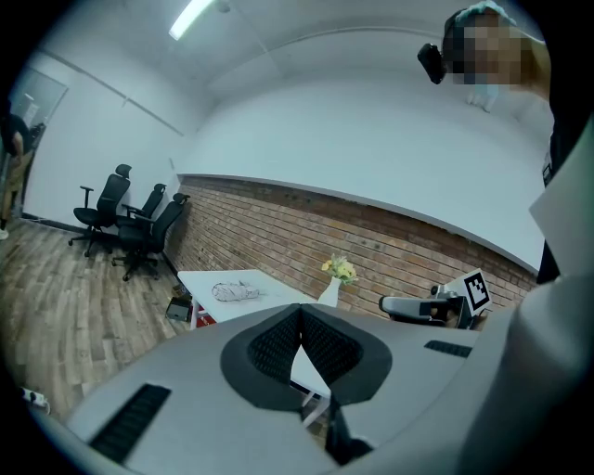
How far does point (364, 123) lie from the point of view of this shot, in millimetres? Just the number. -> 786
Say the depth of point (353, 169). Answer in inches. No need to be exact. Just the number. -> 31
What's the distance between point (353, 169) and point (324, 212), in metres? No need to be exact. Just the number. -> 0.34
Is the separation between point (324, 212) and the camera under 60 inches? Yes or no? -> yes
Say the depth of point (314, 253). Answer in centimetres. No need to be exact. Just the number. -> 92
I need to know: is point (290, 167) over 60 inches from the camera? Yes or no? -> no
